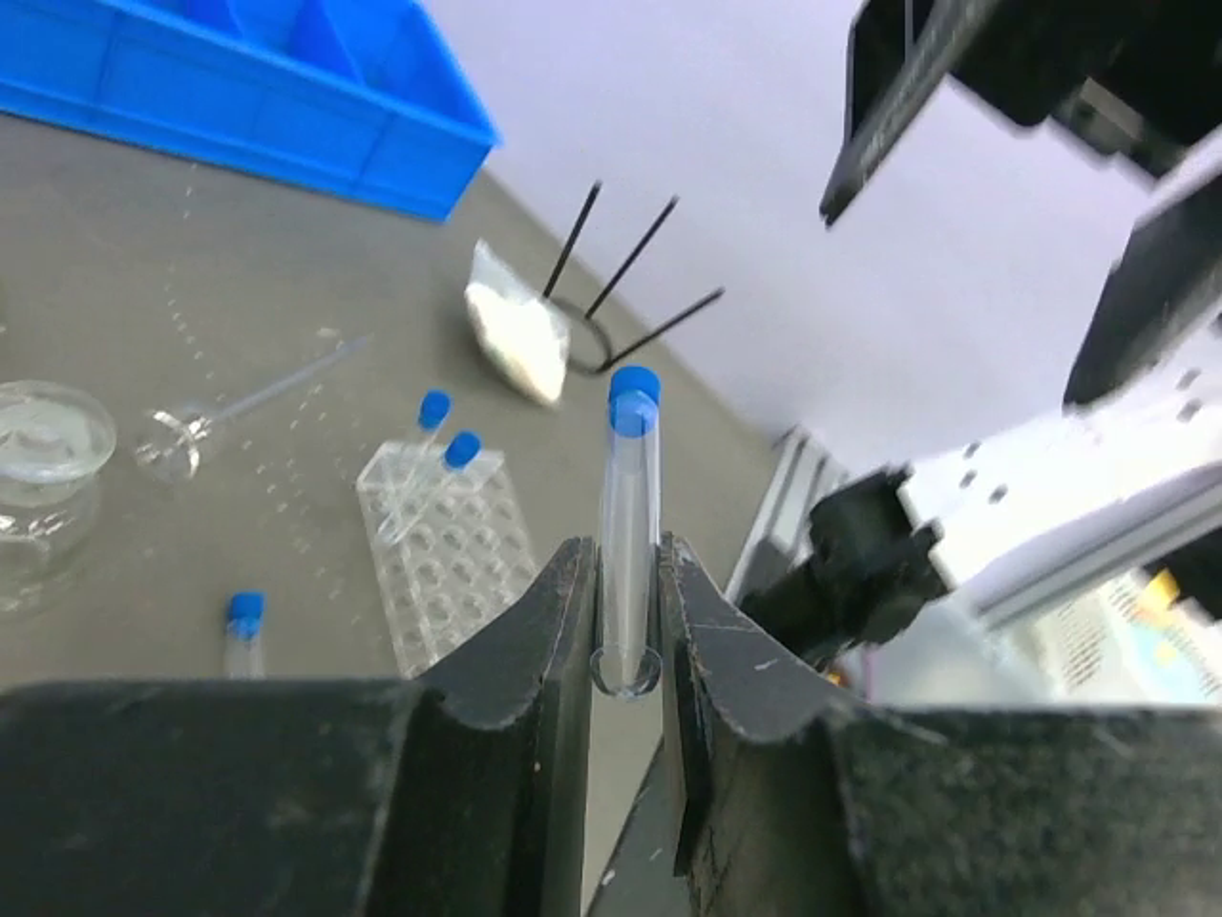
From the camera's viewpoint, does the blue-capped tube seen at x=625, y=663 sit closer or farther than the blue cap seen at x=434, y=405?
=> closer
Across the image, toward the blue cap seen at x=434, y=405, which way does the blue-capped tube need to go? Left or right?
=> left
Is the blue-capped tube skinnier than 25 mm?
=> yes
